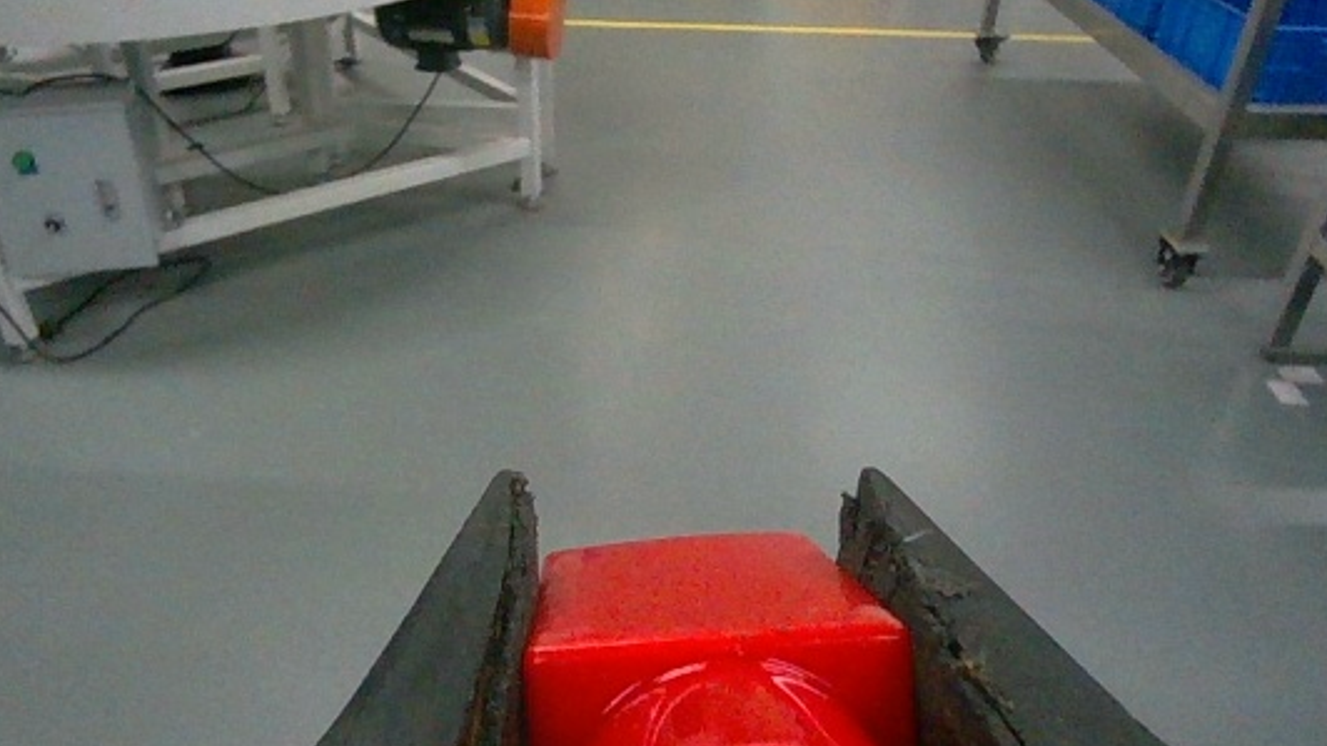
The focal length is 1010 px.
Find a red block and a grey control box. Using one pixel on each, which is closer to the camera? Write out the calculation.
Red block: pixel (722, 687), depth: about 7.4 cm
Grey control box: pixel (58, 153), depth: about 171.7 cm
Depths: 7.4 < 171.7
Closer to the camera: red block
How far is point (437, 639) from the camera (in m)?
0.07
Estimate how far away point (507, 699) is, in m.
0.08
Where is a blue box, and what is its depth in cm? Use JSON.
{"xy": [1320, 63], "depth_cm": 190.9}
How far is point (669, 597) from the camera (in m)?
0.09
